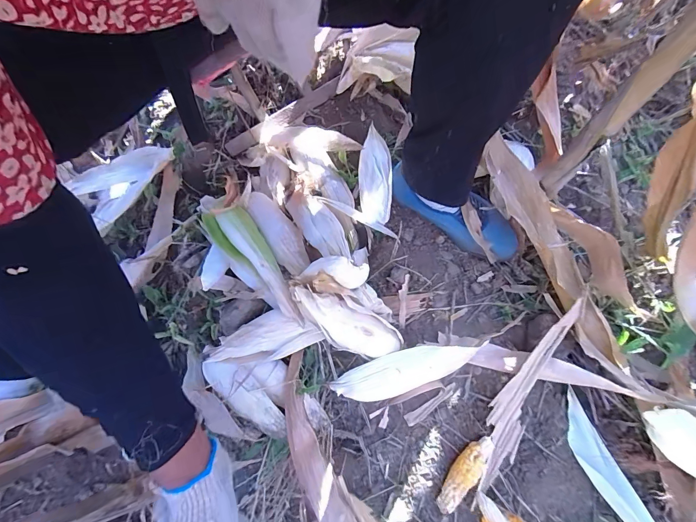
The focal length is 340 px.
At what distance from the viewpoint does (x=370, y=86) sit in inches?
25.77

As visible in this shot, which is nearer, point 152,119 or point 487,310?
point 487,310

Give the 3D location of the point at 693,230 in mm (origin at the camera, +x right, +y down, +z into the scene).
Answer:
(358, -31, 355)

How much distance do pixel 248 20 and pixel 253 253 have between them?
325 mm

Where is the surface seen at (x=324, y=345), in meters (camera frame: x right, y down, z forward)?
(-0.037, 0.132, 0.527)

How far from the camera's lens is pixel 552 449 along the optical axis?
0.487 metres

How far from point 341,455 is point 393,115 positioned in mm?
596

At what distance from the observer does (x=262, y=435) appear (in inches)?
17.86

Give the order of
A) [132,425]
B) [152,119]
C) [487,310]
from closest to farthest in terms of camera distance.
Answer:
[132,425], [487,310], [152,119]

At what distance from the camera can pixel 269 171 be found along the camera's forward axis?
1.997ft

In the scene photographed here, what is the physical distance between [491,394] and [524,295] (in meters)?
0.176

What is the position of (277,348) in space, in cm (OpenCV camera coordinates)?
(-10.1, 12.6, 48.1)

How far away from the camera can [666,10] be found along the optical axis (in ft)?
2.286

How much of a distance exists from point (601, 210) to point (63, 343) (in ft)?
2.512

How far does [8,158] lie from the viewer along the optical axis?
0.198 meters

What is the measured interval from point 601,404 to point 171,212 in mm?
786

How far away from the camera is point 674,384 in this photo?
53.8cm

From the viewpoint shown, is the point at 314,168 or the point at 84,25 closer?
the point at 84,25

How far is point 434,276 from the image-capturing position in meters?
0.562

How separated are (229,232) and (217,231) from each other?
3.1 cm

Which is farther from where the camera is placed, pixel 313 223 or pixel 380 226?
pixel 380 226

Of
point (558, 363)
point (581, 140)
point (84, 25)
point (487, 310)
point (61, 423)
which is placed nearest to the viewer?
point (84, 25)

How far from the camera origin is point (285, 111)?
2.151 feet
